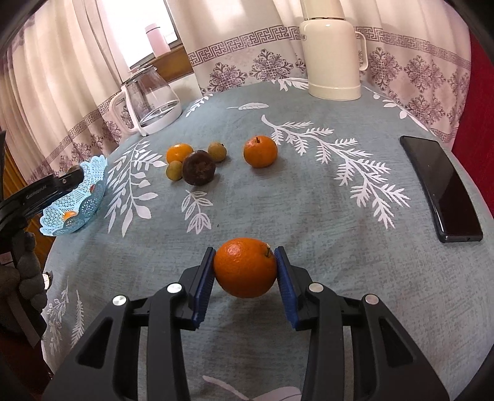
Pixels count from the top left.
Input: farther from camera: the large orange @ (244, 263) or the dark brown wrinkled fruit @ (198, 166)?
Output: The dark brown wrinkled fruit.
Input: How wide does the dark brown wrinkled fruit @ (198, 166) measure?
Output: 0.040 m.
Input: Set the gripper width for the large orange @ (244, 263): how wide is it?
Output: 0.034 m.
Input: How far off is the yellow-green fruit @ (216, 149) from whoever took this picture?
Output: 0.246 m.
